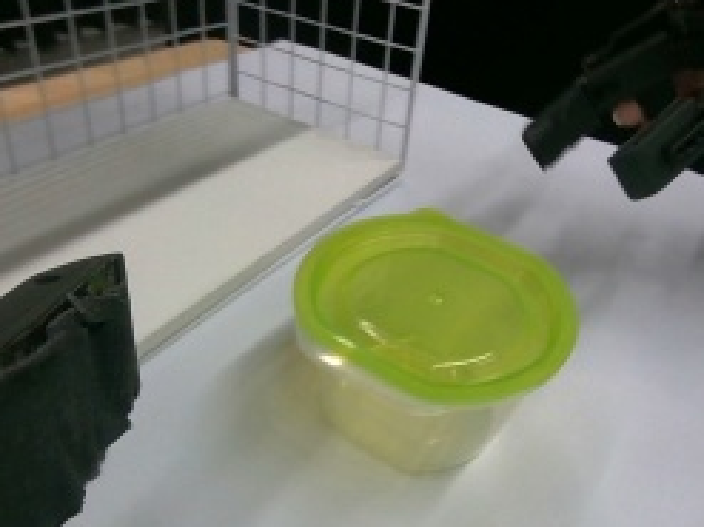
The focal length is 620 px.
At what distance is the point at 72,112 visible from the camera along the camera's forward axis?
1.476 feet

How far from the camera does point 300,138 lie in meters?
0.436

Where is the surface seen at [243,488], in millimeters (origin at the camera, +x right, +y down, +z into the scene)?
(-39, 82, 226)

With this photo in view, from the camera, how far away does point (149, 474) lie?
0.227 metres

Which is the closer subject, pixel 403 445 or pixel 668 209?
pixel 403 445

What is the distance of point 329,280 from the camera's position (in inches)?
9.24

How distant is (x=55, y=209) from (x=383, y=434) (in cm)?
21.9

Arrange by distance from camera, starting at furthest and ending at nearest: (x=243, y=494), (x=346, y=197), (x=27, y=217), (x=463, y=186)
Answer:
1. (x=463, y=186)
2. (x=346, y=197)
3. (x=27, y=217)
4. (x=243, y=494)

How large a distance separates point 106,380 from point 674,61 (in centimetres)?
29.2

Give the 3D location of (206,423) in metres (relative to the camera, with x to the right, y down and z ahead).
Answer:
(-0.057, 0.063, 0.248)

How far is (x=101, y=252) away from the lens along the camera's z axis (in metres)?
0.309

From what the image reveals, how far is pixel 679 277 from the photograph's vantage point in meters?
0.366

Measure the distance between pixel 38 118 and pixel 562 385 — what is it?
0.384m

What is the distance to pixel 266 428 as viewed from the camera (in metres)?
0.249

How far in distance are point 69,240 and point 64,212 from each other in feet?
0.094

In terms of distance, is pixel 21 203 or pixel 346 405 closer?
pixel 346 405

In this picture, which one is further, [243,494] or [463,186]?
[463,186]

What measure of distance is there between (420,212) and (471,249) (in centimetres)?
2.8

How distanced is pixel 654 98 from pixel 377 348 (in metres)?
0.204

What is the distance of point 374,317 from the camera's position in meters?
0.229

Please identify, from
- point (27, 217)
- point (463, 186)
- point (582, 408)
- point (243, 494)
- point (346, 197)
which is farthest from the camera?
point (463, 186)

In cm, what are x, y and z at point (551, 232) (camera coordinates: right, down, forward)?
(12.8, -2.0, 39.2)

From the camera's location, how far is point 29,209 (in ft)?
1.092
